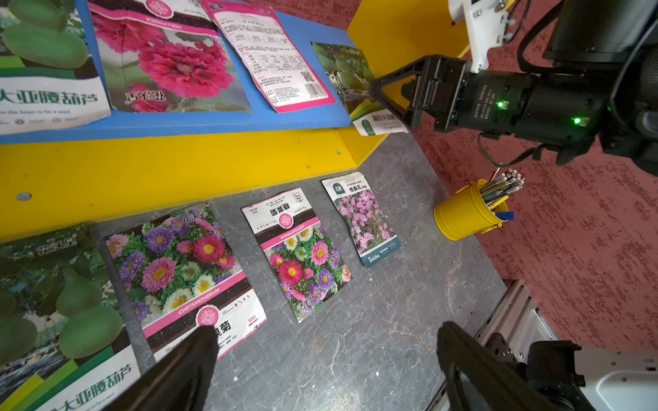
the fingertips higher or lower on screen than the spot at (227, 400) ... higher
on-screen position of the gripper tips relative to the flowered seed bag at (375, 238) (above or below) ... below
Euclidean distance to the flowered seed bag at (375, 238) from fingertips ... 0.35 m
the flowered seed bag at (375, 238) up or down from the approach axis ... down
